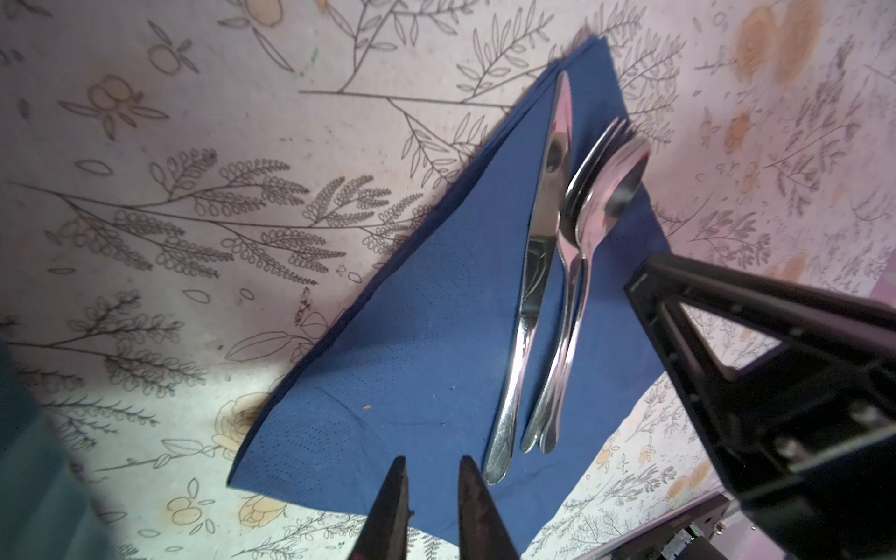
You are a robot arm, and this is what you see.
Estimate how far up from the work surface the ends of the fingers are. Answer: 47 millimetres
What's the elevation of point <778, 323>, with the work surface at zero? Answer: 73 millimetres
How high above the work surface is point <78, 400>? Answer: 0 millimetres
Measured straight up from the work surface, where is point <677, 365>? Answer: 53 millimetres
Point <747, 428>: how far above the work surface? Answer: 77 millimetres
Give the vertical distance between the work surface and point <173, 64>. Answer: 0 millimetres
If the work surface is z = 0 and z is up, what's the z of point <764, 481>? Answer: 86 millimetres
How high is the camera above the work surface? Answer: 110 millimetres
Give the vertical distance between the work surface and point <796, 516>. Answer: 94 millimetres
